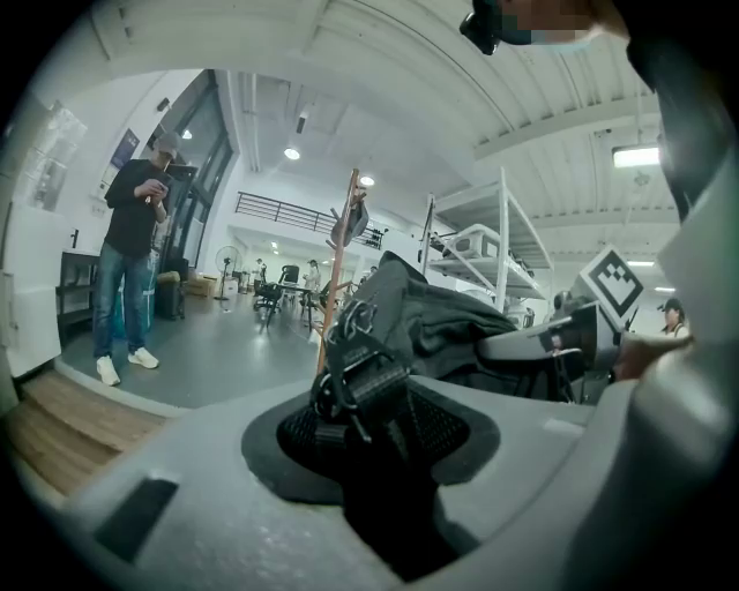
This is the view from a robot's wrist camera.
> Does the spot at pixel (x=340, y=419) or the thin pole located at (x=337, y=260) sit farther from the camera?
The thin pole located at (x=337, y=260).
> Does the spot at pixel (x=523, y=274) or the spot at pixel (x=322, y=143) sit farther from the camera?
The spot at pixel (x=322, y=143).
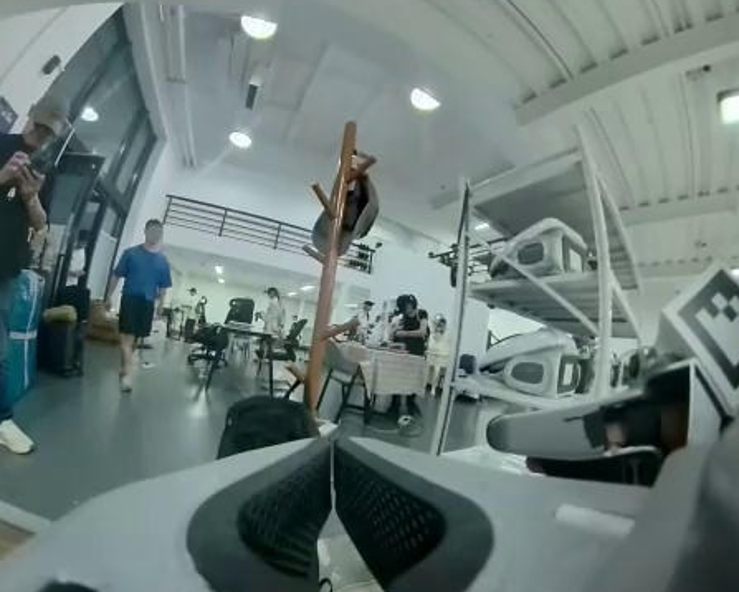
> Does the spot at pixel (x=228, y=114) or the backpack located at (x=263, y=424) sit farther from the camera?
The spot at pixel (x=228, y=114).
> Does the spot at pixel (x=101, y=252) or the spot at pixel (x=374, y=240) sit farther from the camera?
The spot at pixel (x=374, y=240).
